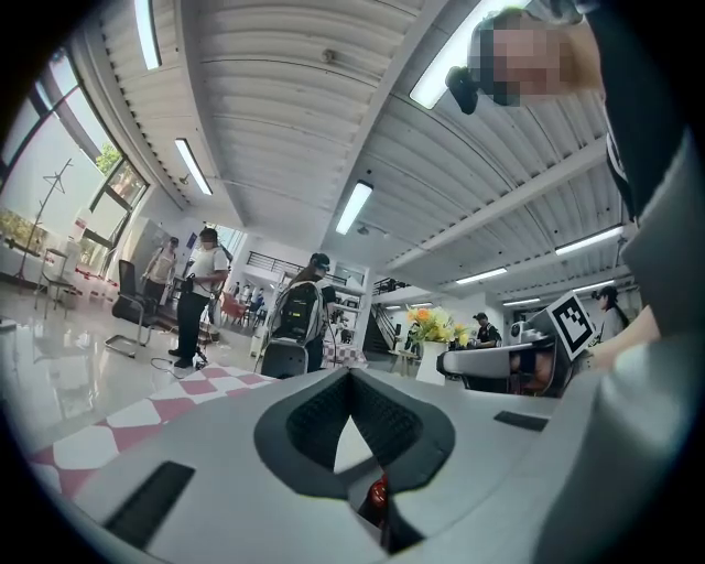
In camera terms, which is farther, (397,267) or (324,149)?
(397,267)

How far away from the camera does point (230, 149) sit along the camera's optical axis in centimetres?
172.7

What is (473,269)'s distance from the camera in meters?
3.715

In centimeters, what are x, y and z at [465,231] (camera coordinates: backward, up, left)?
(-232.8, 79.6, -179.4)

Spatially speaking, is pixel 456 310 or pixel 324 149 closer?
pixel 324 149

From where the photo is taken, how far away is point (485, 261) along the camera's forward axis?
10.680 ft

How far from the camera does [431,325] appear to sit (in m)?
0.467

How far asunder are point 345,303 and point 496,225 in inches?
136.55

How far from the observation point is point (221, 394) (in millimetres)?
294

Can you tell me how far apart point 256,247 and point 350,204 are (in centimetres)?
609.3

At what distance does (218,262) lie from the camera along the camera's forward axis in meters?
1.757

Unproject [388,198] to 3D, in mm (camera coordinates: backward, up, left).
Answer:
(-2379, 1271, -531)

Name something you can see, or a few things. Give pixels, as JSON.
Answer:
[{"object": "bottle", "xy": [378, 497]}]

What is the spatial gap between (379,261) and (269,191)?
3.183m

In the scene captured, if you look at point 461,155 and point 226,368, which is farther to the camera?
point 461,155

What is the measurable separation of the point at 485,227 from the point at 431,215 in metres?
0.987

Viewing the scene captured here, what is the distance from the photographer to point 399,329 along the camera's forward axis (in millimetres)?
5704

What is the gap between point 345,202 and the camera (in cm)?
264.4
